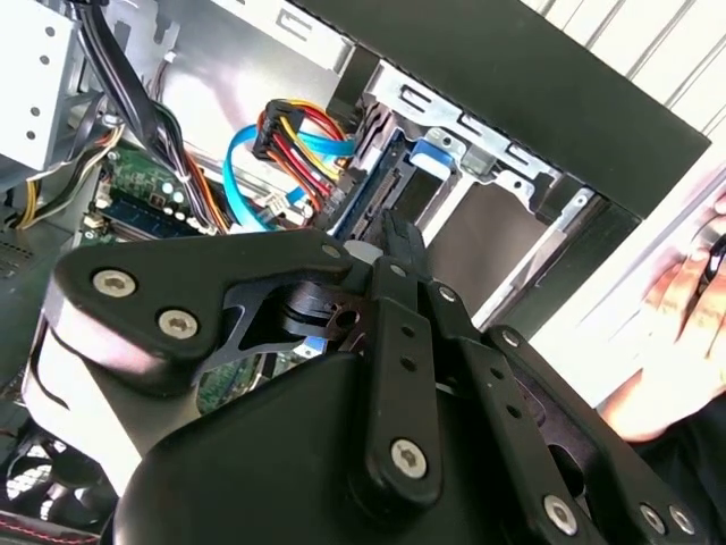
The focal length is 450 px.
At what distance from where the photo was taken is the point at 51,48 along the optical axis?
0.513ft

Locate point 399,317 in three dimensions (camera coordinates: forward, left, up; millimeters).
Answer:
(96, -8, -10)

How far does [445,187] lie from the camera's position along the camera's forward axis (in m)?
0.195

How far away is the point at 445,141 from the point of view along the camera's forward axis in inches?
7.04

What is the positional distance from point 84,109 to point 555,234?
0.844 ft

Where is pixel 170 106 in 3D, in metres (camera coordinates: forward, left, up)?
(0.324, 0.139, 0.119)

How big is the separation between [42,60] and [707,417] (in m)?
0.661

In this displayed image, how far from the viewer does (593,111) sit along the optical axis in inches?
6.22

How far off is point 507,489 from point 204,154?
331 mm

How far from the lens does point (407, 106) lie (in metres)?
0.162

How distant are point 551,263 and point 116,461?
17.3cm

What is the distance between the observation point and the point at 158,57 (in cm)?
25.2

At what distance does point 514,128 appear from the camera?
16.1 centimetres

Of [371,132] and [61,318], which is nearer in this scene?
[61,318]

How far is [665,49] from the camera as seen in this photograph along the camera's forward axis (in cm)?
31.0

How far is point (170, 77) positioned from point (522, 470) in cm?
33.6

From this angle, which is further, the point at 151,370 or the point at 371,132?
the point at 371,132

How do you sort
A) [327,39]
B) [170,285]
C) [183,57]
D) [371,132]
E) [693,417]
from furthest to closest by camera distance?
[693,417] > [183,57] > [371,132] > [327,39] > [170,285]

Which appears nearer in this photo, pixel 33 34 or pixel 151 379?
pixel 151 379

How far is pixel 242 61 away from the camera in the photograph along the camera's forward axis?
30.9 centimetres

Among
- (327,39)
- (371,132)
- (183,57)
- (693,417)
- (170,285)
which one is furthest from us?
(693,417)

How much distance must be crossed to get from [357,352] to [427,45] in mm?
109

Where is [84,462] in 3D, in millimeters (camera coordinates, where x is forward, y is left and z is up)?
(350, 219, -152)
